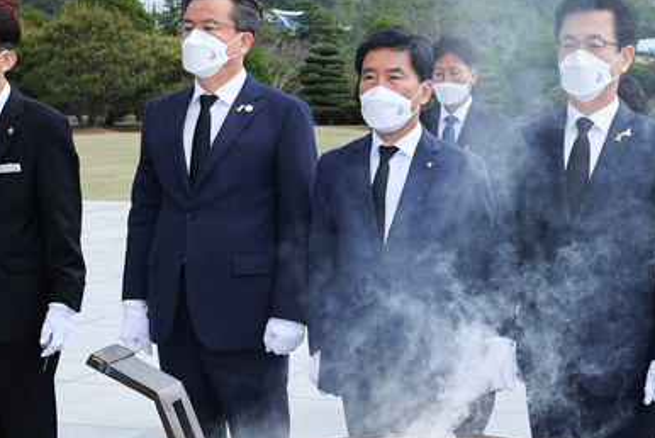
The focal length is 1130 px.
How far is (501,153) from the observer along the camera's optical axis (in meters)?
3.42

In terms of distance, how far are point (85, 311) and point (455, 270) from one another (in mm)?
5099

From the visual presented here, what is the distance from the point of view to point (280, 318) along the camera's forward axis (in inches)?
122

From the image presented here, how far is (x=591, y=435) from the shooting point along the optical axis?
282 centimetres

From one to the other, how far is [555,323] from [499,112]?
219cm

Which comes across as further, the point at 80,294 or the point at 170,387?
the point at 80,294

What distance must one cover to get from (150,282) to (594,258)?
4.07ft

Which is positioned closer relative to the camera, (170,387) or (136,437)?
(170,387)

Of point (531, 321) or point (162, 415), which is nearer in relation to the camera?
point (162, 415)

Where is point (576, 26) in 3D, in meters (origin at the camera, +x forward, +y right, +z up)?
(2.85, 0.63, 0.49)

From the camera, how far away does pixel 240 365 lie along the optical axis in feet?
10.4

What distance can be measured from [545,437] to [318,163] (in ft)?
3.04

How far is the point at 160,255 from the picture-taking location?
319 cm

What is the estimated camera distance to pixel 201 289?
3.13 m

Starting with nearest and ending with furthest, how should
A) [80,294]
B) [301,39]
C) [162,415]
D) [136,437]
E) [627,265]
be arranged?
1. [162,415]
2. [627,265]
3. [80,294]
4. [136,437]
5. [301,39]

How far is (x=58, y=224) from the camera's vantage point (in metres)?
3.35

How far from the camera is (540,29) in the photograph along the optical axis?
167 inches

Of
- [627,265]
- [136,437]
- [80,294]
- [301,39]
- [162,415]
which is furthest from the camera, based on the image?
[301,39]

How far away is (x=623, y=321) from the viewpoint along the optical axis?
2754mm

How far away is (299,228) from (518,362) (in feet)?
2.32

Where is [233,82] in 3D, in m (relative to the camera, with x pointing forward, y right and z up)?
(3.25, -0.27, 0.39)

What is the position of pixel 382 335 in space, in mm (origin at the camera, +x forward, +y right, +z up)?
(2854, 139, -293)

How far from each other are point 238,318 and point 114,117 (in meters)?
32.3
